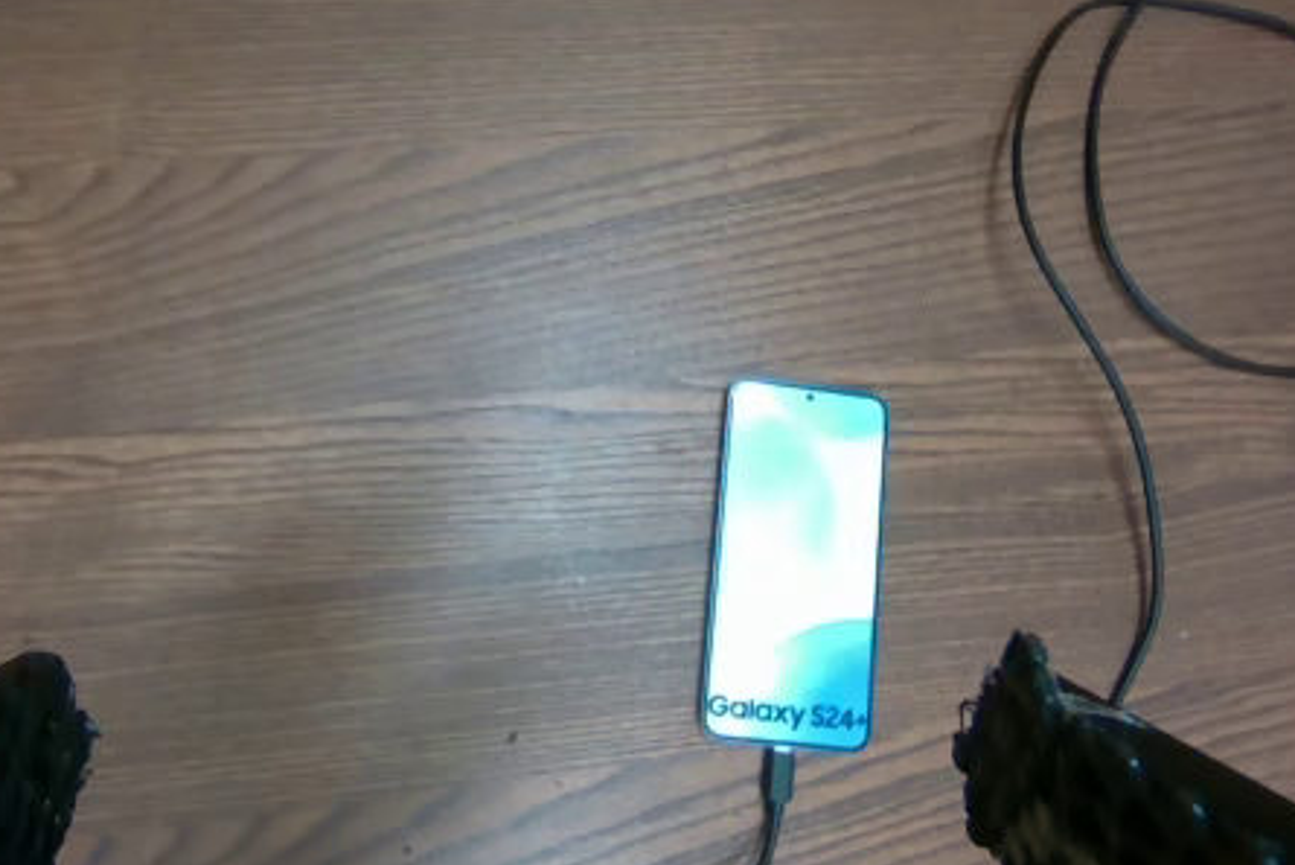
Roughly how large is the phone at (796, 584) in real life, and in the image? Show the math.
Real size ≈ 15.6 cm
Edge pixels: (783, 743), (814, 389)
Size in the image = √((814 - 783)² + (743 - 389)²) = 355 px
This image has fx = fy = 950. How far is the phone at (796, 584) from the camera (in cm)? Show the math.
Distance = focal length · real size / size in the image = 950 · 15.6 / 355 = 41.7 cm
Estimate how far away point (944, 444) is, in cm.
44.5
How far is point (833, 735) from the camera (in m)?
0.408
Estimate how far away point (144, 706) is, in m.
0.388
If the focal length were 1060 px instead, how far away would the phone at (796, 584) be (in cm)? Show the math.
Distance = focal length · real size / size in the image = 1060 · 15.6 / 355 = 46.6 cm
